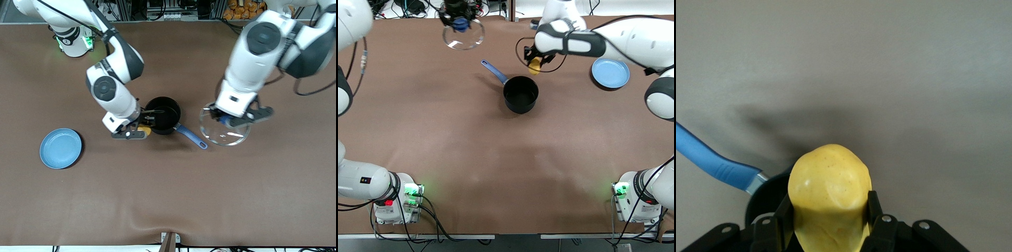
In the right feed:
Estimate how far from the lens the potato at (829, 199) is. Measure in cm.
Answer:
12.1 centimetres
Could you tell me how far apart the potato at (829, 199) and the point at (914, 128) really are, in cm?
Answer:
19.9 centimetres
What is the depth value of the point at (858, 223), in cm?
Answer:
12.8 centimetres
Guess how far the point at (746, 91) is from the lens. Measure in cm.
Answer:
32.1 centimetres
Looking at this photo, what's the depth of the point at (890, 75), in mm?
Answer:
279 millimetres
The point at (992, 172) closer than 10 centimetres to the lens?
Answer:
nope
